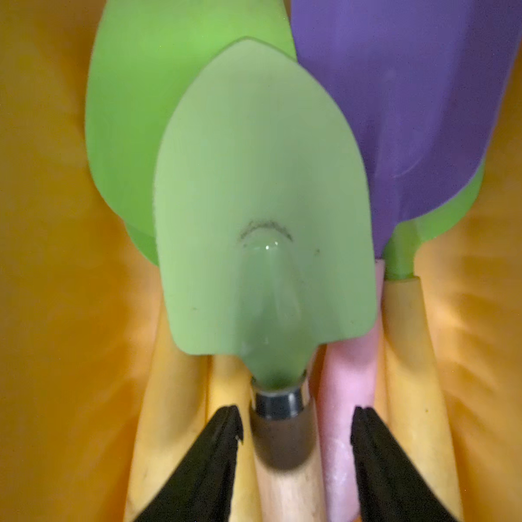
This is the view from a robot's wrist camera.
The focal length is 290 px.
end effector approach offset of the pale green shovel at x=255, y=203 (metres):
0.017
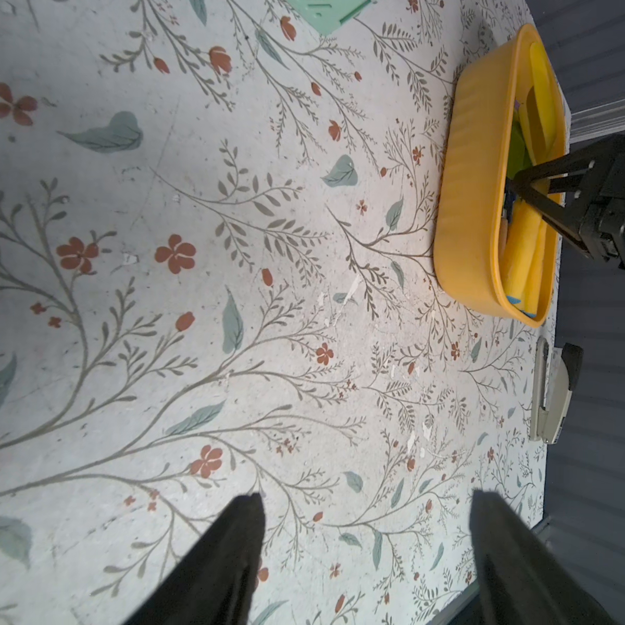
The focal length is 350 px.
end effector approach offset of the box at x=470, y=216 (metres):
0.224
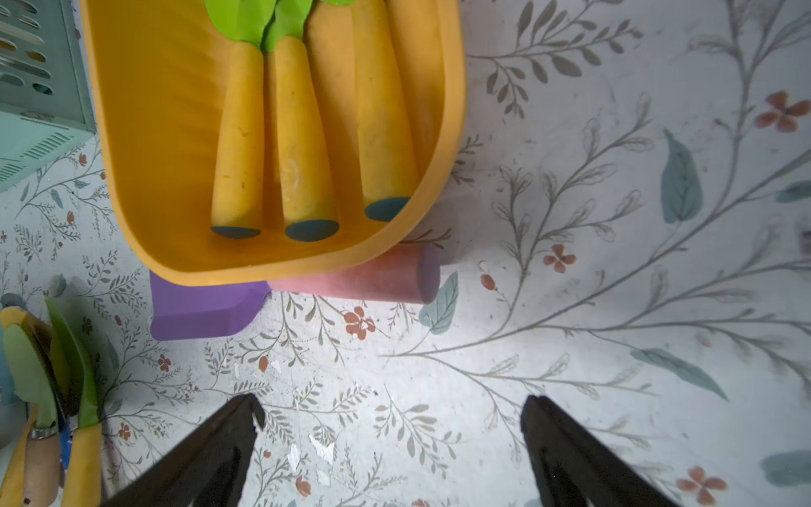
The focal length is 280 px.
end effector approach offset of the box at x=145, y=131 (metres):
0.091
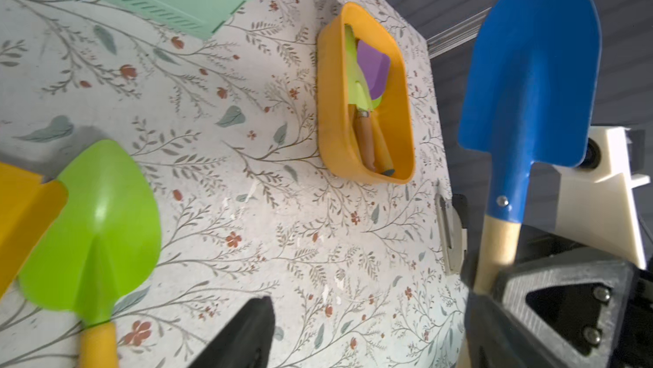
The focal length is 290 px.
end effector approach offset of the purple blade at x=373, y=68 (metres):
0.428
